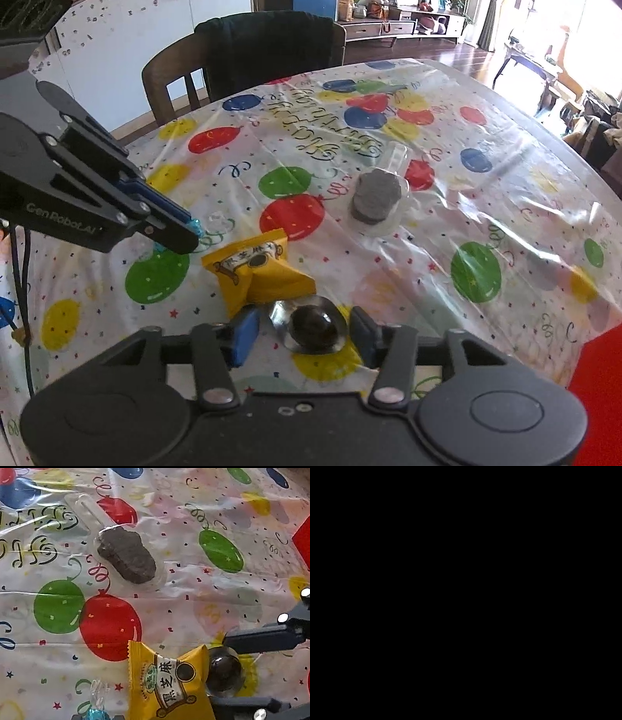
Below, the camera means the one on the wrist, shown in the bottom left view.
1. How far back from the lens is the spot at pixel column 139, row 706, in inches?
6.7 in.
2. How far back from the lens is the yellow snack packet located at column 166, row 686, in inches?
6.9 in.
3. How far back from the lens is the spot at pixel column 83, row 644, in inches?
7.9 in.
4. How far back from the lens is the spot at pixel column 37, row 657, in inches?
7.2 in.
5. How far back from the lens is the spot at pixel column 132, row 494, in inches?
12.3 in.
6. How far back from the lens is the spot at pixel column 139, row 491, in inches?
12.6 in.
